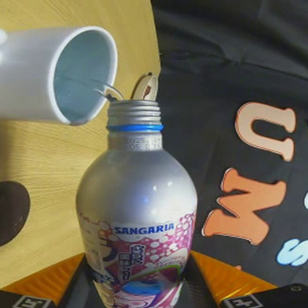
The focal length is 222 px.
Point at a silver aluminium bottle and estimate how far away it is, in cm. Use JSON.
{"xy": [137, 208], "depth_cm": 9.8}
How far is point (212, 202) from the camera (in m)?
0.836
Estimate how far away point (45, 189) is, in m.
0.323
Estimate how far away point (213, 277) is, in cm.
10.3
